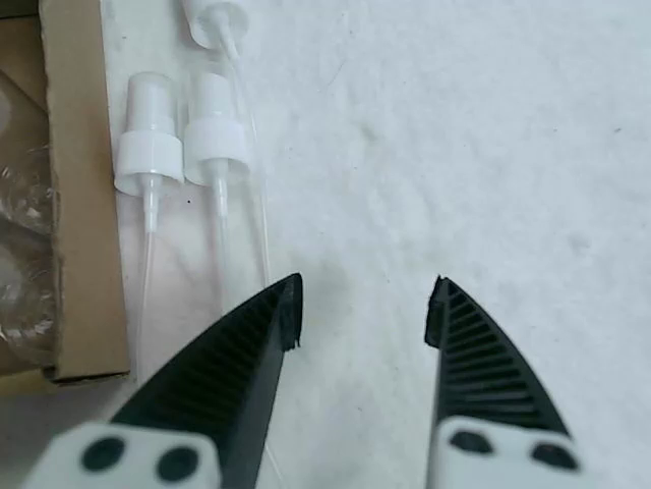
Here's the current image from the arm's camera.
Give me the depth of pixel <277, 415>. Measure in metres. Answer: 0.161 m
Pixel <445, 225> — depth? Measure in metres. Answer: 0.179 m
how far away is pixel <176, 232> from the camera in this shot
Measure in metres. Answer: 0.176 m
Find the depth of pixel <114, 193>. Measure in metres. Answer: 0.177 m
